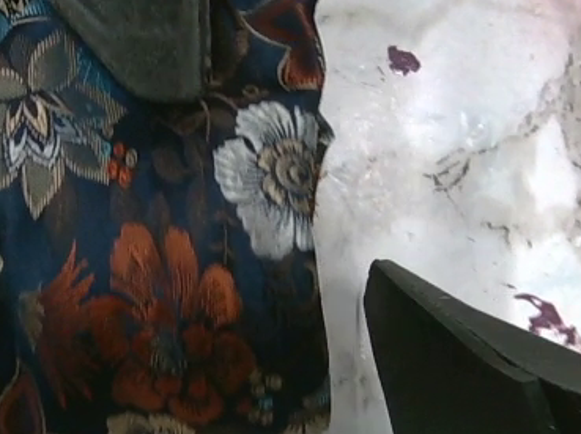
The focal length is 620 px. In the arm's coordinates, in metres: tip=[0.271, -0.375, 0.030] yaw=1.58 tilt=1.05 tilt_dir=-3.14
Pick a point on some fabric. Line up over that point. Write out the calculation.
Fabric: at (144, 297)
Going straight down, the gripper lands at: (179, 276)
Gap right in the image ≈ -0.004 m
Gap up in the image ≈ -0.006 m
Image right, in the arm's axes = (cos(yaw), sin(yaw)) = (cos(1.58), sin(1.58)) = (-0.009, 1.000)
Image up, in the arm's axes = (-sin(yaw), cos(yaw)) = (-1.000, -0.009)
Move = gap right × image right + gap up × image up = -0.004 × (-0.009, 1.000) + (-0.006) × (-1.000, -0.009) = (0.006, -0.004) m
New position = tip + move = (0.271, -0.375) + (0.006, -0.004) = (0.277, -0.379) m
Distance to move = √(0.006² + (-0.004)²) = 0.007 m
Lined up before the move (within 0.02 m)? 0.007 < 0.02, so yes
